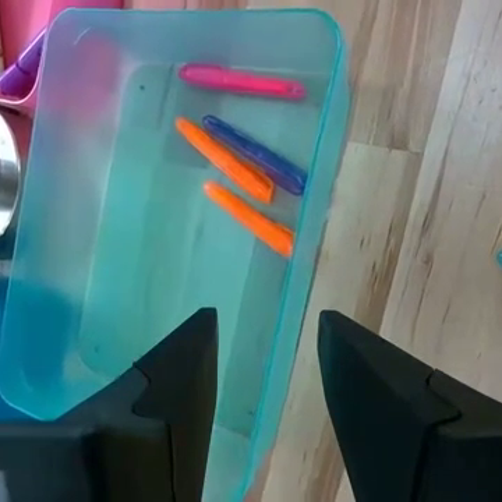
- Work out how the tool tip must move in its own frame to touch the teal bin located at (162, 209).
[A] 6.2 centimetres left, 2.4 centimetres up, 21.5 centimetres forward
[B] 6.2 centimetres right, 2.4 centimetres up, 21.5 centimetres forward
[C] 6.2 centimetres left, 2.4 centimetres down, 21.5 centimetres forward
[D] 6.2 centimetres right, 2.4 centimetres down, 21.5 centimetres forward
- C
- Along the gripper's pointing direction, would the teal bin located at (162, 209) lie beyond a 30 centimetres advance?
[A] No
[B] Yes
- A
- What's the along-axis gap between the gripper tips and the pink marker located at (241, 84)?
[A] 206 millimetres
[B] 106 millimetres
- A
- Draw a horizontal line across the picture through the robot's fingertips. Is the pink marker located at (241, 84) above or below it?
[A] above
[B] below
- A
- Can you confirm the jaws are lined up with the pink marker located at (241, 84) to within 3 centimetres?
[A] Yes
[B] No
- B
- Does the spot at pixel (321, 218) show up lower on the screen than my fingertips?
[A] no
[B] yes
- A
